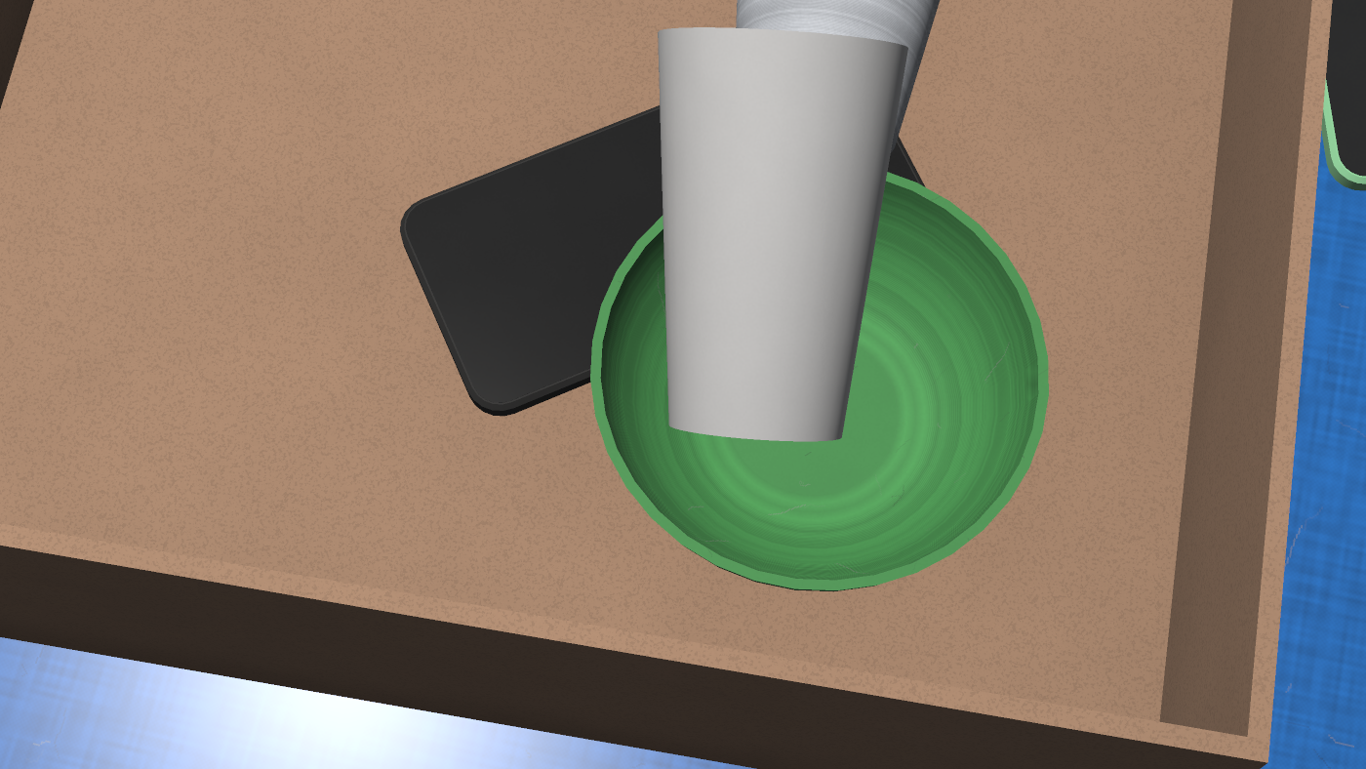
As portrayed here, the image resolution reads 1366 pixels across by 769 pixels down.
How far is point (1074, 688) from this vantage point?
0.662 metres

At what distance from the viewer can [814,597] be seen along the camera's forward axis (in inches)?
26.43

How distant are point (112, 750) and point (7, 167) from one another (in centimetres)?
19.3

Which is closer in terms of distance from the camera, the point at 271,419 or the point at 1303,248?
the point at 1303,248

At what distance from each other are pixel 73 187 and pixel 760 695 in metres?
0.298

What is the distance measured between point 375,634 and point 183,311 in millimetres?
171

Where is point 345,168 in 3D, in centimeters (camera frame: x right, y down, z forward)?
(-10.8, -6.9, 71.9)

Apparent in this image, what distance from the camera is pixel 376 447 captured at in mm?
687

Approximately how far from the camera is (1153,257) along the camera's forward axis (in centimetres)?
71.0

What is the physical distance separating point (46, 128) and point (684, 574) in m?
0.253

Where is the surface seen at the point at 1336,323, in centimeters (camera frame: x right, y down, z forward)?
(20.5, -1.9, 70.6)

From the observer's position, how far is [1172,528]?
679mm

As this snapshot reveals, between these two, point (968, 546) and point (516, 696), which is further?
point (968, 546)

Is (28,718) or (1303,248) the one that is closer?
(1303,248)

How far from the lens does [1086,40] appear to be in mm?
736

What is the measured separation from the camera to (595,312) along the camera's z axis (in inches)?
27.31

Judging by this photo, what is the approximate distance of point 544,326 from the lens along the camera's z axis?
0.692m
